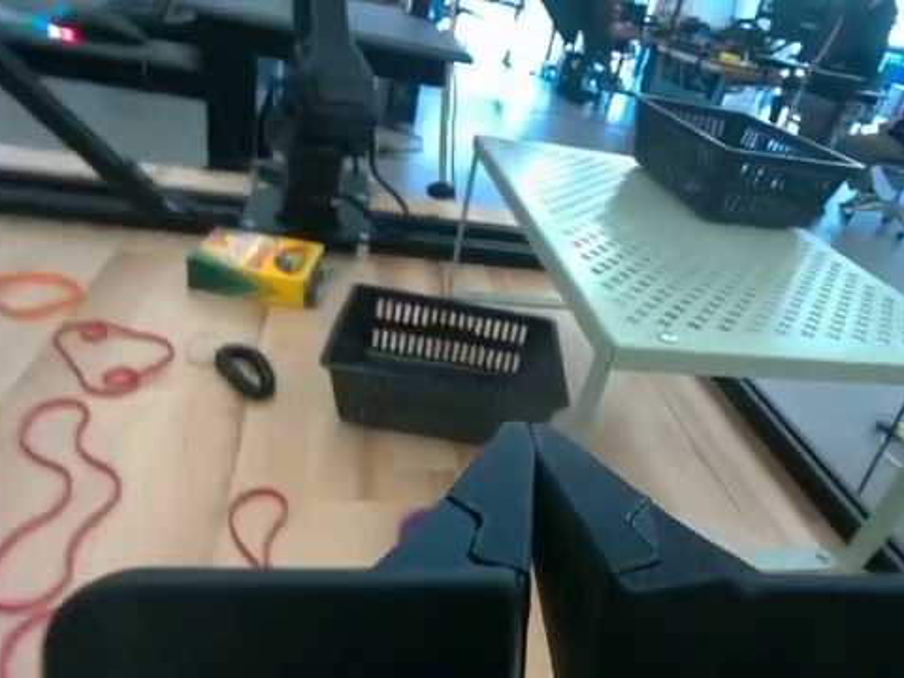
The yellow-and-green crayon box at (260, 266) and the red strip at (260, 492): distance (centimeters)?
~23 centimeters
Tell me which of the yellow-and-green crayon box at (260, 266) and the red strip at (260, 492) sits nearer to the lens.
The red strip
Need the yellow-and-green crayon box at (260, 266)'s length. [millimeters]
~104 millimeters
